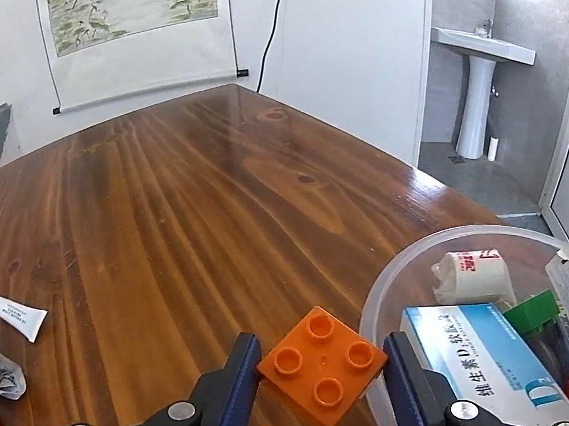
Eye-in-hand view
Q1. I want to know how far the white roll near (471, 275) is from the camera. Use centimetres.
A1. 22.1

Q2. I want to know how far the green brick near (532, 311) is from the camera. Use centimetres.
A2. 19.7

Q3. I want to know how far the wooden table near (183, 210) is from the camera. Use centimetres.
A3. 34.7

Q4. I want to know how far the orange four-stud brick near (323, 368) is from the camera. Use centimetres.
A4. 10.6

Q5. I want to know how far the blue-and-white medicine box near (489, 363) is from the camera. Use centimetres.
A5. 16.2

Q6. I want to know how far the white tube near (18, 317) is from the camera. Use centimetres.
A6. 21.8

